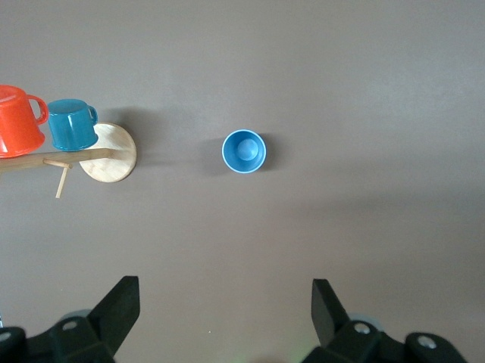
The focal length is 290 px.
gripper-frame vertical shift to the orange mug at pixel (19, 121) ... 12.5 centimetres up
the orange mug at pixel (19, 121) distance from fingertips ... 37.5 centimetres
